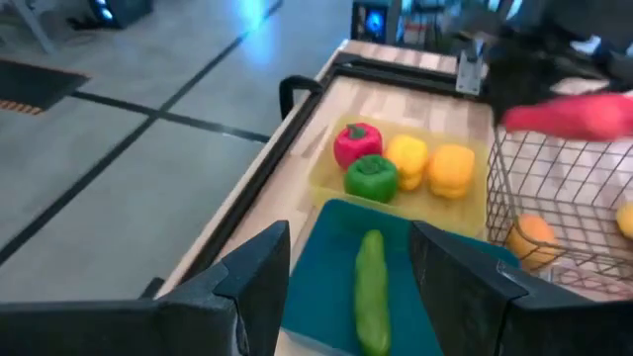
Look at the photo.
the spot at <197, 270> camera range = 44 cm.
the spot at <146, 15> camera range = 325 cm.
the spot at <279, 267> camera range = 9 cm.
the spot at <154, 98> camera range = 228 cm.
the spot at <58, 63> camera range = 264 cm.
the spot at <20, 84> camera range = 243 cm.
